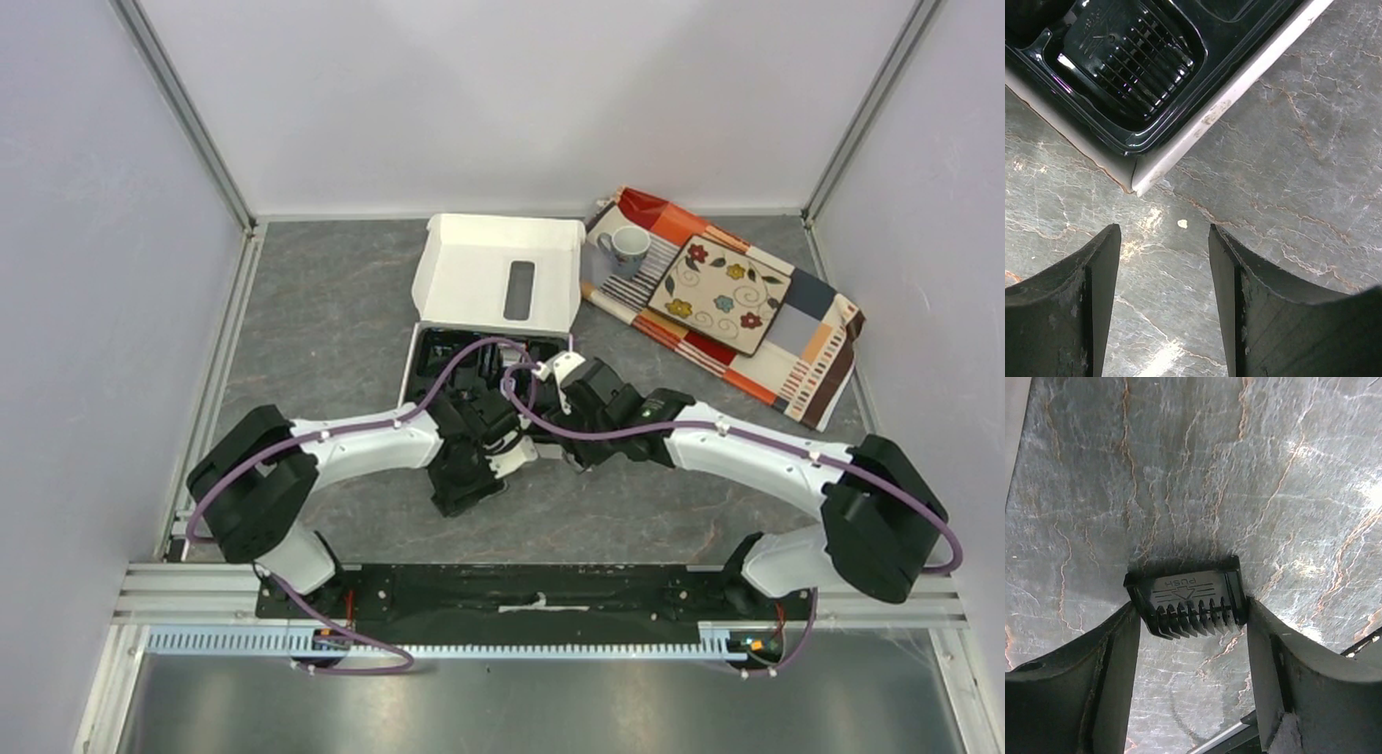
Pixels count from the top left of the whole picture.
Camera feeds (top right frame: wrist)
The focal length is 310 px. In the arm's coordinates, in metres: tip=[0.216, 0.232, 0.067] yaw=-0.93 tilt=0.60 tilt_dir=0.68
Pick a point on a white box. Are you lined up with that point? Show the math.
White box: at (1178, 145)
Going straight down, the gripper lands at: (1167, 198)
Gap right in the image ~ 0.007 m
Gap up in the image ~ 0.042 m
Image right, in the arm's axes = (cos(yaw), sin(yaw)) = (cos(-0.93), sin(-0.93)) = (0.598, -0.802)
Image up, in the arm's axes = (-sin(yaw), cos(yaw)) = (0.802, 0.598)
Move = gap right * image right + gap up * image up = 0.007 * (0.598, -0.802) + 0.042 * (0.802, 0.598) = (0.038, 0.020) m
Goal = tip + move = (0.216, 0.232) + (0.038, 0.020) = (0.254, 0.252) m
Distance to move = sqrt(0.038**2 + 0.020**2) = 0.043 m
Lined up (within 0.02 m)? 0.043 >= 0.02, so no
